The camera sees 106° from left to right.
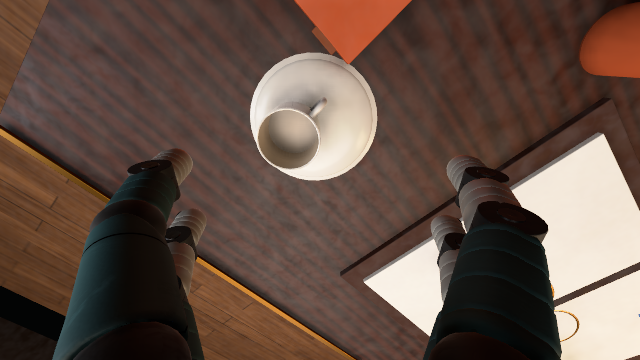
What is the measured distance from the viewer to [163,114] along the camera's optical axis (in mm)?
496

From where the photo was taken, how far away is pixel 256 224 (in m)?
0.61

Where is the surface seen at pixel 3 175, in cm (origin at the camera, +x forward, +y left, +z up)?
(143.5, 186.9, 2.7)

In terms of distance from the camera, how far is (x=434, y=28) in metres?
0.42

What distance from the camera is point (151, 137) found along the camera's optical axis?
0.52 m

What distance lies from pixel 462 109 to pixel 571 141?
0.23 metres

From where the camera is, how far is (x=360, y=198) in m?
0.58

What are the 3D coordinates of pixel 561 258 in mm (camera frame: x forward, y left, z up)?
(612, -609, -198)

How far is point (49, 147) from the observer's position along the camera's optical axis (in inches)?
20.92

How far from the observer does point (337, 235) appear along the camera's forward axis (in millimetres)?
626

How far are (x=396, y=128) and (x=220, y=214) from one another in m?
0.46

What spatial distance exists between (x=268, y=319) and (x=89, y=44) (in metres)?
2.07

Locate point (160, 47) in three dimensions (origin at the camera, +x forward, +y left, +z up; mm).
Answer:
(442, 290, 241)

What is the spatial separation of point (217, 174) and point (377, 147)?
363mm

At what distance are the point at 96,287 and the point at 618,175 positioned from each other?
2.672 ft

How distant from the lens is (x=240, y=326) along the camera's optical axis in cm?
203.1

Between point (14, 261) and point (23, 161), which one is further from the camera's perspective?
point (14, 261)

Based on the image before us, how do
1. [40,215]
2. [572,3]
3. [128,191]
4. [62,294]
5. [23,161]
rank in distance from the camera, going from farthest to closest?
1. [62,294]
2. [40,215]
3. [23,161]
4. [572,3]
5. [128,191]

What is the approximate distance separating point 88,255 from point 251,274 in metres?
0.70

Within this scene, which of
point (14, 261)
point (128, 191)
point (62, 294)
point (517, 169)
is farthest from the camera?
point (62, 294)

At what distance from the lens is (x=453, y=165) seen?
0.396ft

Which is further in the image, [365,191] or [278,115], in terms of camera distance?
[365,191]

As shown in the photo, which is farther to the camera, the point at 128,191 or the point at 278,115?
the point at 278,115
